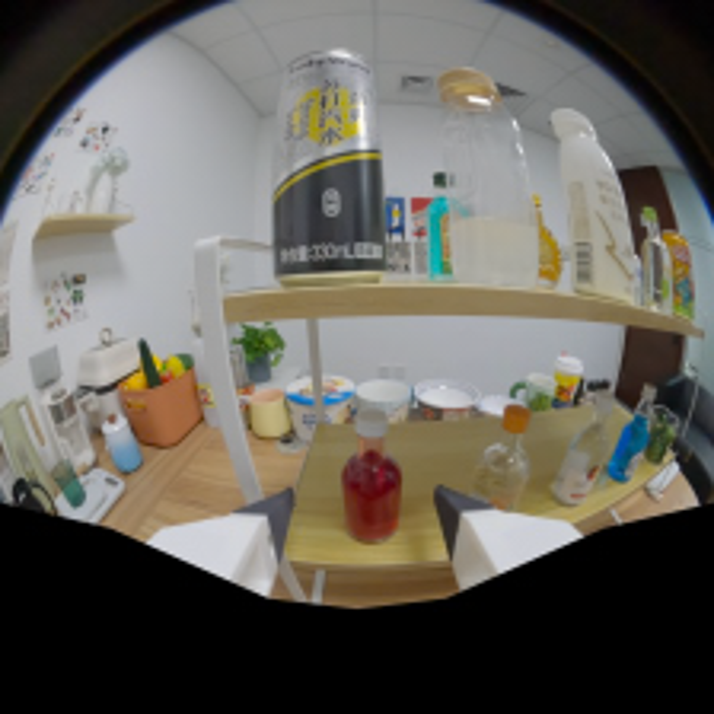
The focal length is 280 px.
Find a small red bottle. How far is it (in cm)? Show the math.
Pixel: (371, 476)
Opposite edges: (342, 476), (400, 476)
Size in the image = 400 - 342 = 58 px
Physical size ~ 3.4 cm
Depth = focal length * physical size / size in the image = 280 * 3.4 / 58 = 16.4 cm
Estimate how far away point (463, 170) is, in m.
0.11
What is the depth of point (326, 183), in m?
0.10
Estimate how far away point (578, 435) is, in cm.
16.1
